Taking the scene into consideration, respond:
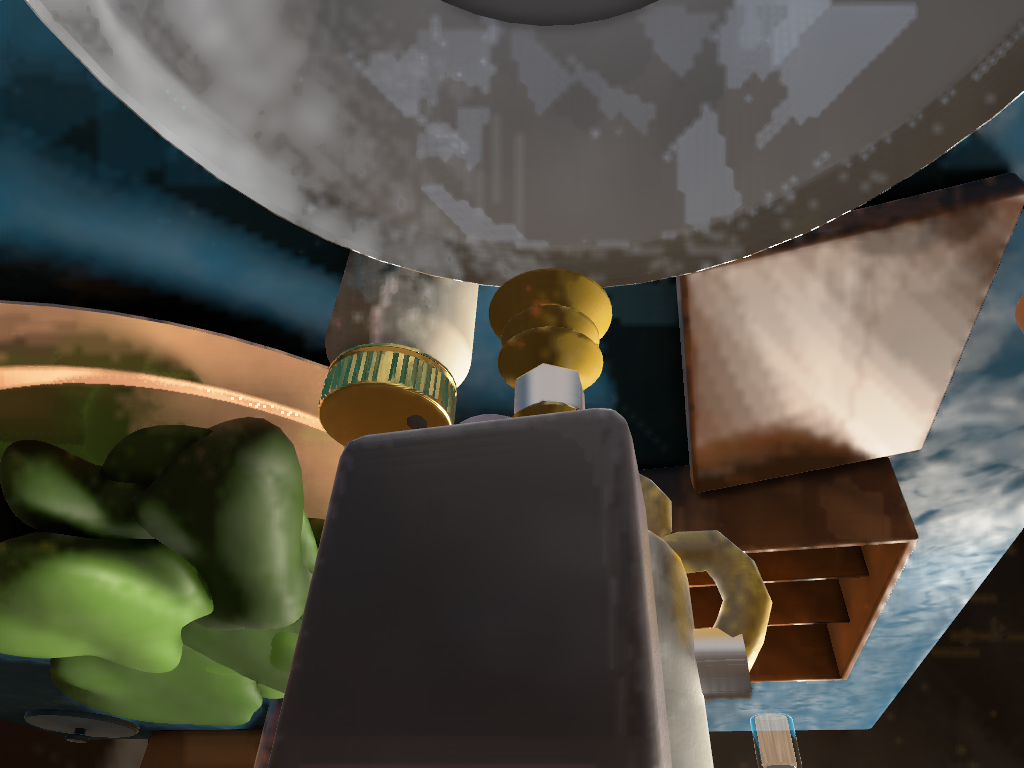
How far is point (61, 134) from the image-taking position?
9.98 inches

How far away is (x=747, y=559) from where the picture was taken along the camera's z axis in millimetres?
92

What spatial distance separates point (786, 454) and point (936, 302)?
11.6cm

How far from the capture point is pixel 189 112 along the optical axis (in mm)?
120

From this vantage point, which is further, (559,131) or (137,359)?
(137,359)

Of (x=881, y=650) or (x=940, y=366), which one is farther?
(x=881, y=650)

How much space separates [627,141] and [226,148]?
0.307 feet

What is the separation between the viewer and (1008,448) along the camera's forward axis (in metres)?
0.39

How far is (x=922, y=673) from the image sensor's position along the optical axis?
59.41 inches

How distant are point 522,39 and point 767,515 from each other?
297 mm

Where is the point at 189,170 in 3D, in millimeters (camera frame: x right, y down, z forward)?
(-128, -85, 264)

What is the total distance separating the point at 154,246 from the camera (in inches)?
11.63

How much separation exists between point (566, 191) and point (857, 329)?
0.20 metres

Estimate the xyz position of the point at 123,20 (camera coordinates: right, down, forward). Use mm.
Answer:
(-65, -61, 111)

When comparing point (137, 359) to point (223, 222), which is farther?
point (137, 359)

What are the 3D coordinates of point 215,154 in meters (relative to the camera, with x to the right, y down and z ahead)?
(-0.056, -0.043, 0.125)

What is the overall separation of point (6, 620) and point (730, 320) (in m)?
0.41

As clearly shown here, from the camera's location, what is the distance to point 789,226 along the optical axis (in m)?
0.13

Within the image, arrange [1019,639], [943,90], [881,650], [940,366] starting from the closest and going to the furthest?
[943,90] < [940,366] < [881,650] < [1019,639]

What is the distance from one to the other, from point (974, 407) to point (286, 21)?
0.39 meters

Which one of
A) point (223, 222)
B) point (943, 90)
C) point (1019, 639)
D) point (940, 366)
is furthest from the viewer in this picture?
point (1019, 639)

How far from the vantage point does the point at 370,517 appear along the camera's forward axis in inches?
2.55

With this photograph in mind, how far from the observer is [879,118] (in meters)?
0.12
